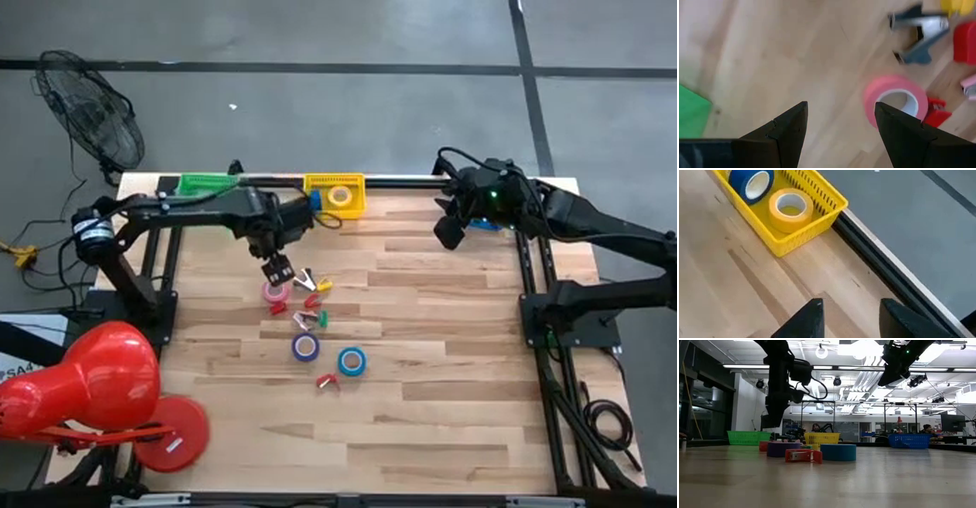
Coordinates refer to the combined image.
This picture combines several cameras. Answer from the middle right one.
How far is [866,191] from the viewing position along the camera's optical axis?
1.739m

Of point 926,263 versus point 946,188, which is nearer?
point 926,263

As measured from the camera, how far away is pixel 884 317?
0.095m

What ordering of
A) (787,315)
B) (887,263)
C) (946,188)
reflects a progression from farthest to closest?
(946,188), (887,263), (787,315)

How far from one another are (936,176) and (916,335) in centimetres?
202.5

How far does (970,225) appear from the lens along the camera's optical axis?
1718 mm

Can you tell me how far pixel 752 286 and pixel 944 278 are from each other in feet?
4.302

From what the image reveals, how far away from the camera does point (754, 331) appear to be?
1.100ft

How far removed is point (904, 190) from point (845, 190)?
0.361 m

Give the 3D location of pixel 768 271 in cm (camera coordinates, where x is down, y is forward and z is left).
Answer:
(2.2, 37.9, 7.4)

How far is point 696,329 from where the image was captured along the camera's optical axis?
32.7 centimetres

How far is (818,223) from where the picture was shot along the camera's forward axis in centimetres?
36.4

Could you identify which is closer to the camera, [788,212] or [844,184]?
[788,212]

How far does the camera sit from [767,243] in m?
0.376

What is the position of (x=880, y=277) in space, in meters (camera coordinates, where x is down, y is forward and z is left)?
(0.031, 0.396, -0.070)

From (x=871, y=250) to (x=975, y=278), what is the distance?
1316 mm

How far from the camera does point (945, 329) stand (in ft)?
1.169

